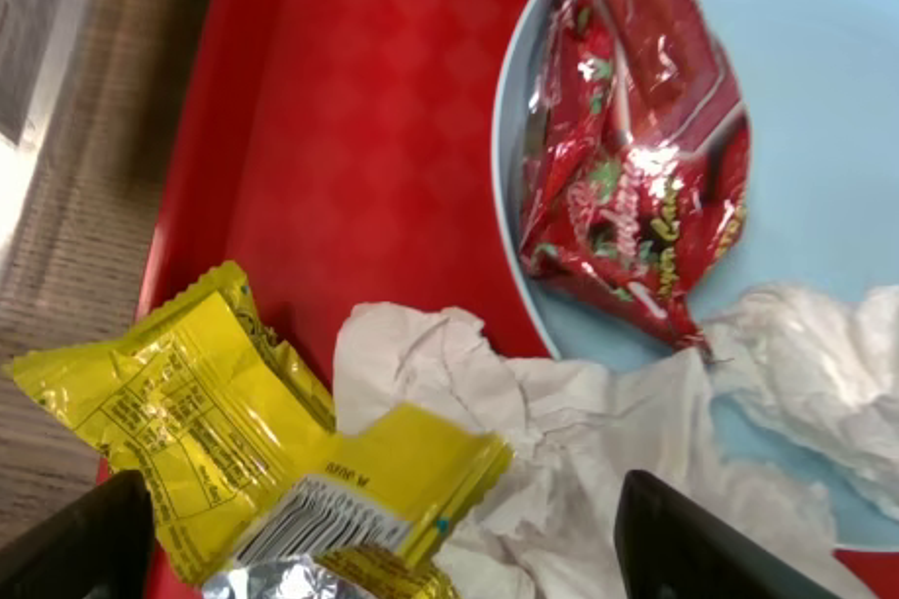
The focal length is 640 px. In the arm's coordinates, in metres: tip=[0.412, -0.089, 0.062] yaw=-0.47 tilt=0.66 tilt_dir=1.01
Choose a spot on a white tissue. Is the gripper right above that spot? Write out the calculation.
White tissue: pixel (841, 374)
Where the gripper would land: (375, 484)
Gap right in the image ≈ 0.105 m
Gap up in the image ≈ 0.022 m
Image right, in the arm's axes = (cos(yaw), sin(yaw)) = (cos(-0.47), sin(-0.47)) = (0.892, -0.453)
Image up, in the arm's axes = (-sin(yaw), cos(yaw)) = (0.453, 0.892)
Move = gap right · image right + gap up · image up = 0.105 · (0.892, -0.453) + 0.022 · (0.453, 0.892) = (0.104, -0.028) m
Target = tip + move = (0.412, -0.089) + (0.104, -0.028) = (0.516, -0.117) m
Length of the move = √(0.104² + (-0.028)²) = 0.108 m
Lined up (within 0.02 m)? 0.108 ≥ 0.02, so no
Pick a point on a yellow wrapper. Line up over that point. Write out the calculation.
Yellow wrapper: pixel (190, 398)
Where the gripper would land: (375, 484)
Gap right in the image ≈ -0.040 m
Gap up in the image ≈ 0.015 m
Image right, in the arm's axes = (cos(yaw), sin(yaw)) = (cos(-0.47), sin(-0.47)) = (0.892, -0.453)
Image up, in the arm's axes = (-sin(yaw), cos(yaw)) = (0.453, 0.892)
Move = gap right · image right + gap up · image up = -0.040 · (0.892, -0.453) + 0.015 · (0.453, 0.892) = (-0.029, 0.032) m
Target = tip + move = (0.412, -0.089) + (-0.029, 0.032) = (0.383, -0.057) m
Length of the move = √((-0.029)² + 0.032²) = 0.043 m
Lined up to begin with (within 0.02 m)? 0.043 ≥ 0.02, so no
